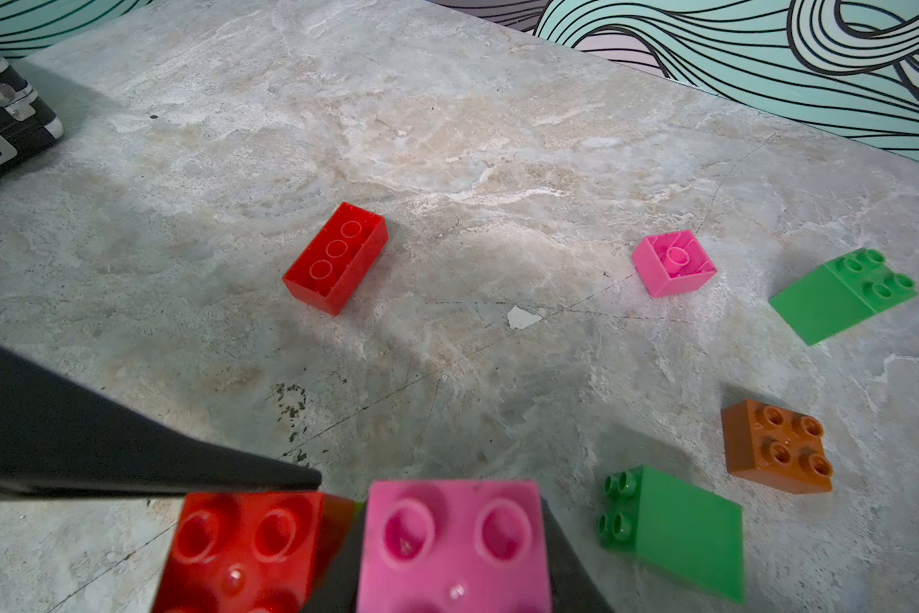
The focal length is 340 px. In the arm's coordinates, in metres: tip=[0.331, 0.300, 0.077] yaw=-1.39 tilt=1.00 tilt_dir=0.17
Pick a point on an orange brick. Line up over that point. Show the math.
Orange brick: at (772, 439)
Where the gripper would land: (448, 499)
Gap right in the image ≈ 0.158 m
Gap up in the image ≈ 0.029 m
Image right, in the arm's axes = (cos(yaw), sin(yaw)) = (cos(-1.39), sin(-1.39)) = (0.180, -0.984)
Image up, in the arm's axes = (-sin(yaw), cos(yaw)) = (0.984, 0.180)
Move = gap right · image right + gap up · image up = 0.158 · (0.180, -0.984) + 0.029 · (0.984, 0.180) = (0.057, -0.150) m
Goal = tip + move = (0.331, 0.300) + (0.057, -0.150) = (0.388, 0.150) m
Length of the move = √(0.057² + (-0.150)²) = 0.160 m
Already lined up (within 0.02 m)? 0.160 ≥ 0.02, so no
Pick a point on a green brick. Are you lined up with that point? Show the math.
Green brick: at (667, 522)
Where the gripper would land: (448, 499)
Gap right in the image ≈ 0.088 m
Gap up in the image ≈ -0.004 m
Image right, in the arm's axes = (cos(yaw), sin(yaw)) = (cos(-1.39), sin(-1.39)) = (0.180, -0.984)
Image up, in the arm's axes = (-sin(yaw), cos(yaw)) = (0.984, 0.180)
Move = gap right · image right + gap up · image up = 0.088 · (0.180, -0.984) + (-0.004) · (0.984, 0.180) = (0.012, -0.087) m
Goal = tip + move = (0.331, 0.300) + (0.012, -0.087) = (0.343, 0.213) m
Length of the move = √(0.012² + (-0.087)²) = 0.088 m
Lined up (within 0.02 m)? 0.088 ≥ 0.02, so no
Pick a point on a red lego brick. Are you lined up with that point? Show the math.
Red lego brick: at (322, 279)
Where the gripper would land: (448, 499)
Gap right in the image ≈ -0.072 m
Gap up in the image ≈ 0.107 m
Image right, in the arm's axes = (cos(yaw), sin(yaw)) = (cos(-1.39), sin(-1.39)) = (0.180, -0.984)
Image up, in the arm's axes = (-sin(yaw), cos(yaw)) = (0.984, 0.180)
Move = gap right · image right + gap up · image up = -0.072 · (0.180, -0.984) + 0.107 · (0.984, 0.180) = (0.092, 0.090) m
Goal = tip + move = (0.331, 0.300) + (0.092, 0.090) = (0.423, 0.390) m
Length of the move = √(0.092² + 0.090²) = 0.129 m
Lined up (within 0.02 m)? 0.129 ≥ 0.02, so no
